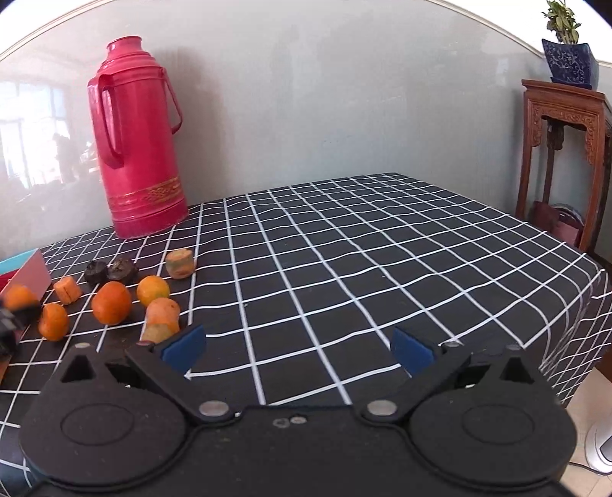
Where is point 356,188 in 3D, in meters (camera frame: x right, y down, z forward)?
(0.112, -0.141, 0.548)

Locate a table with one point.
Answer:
[383, 249]

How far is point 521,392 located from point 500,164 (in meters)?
1.055

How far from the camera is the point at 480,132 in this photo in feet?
2.327

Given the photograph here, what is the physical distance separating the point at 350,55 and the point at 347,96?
0.107 m

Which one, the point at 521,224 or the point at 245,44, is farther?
the point at 245,44

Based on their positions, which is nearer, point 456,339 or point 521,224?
point 456,339

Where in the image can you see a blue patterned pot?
(570, 65)

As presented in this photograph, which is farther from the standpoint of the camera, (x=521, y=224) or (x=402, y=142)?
(x=402, y=142)

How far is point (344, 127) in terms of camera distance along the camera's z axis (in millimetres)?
599

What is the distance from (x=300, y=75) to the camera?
52.2cm

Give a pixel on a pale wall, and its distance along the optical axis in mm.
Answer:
(325,96), 556 mm

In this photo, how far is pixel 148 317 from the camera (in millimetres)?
199

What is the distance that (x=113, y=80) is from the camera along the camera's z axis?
11.78 inches

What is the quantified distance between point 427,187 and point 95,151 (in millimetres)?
702

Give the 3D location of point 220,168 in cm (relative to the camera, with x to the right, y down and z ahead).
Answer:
(-16.7, -19.1, 55.9)

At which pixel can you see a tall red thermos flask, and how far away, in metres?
(138, 142), 0.367 metres

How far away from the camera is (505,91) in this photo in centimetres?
67.5

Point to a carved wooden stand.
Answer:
(563, 103)

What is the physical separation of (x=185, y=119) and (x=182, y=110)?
0.073 feet

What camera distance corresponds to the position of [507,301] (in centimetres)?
20.1

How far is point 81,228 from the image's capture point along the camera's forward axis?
0.503m
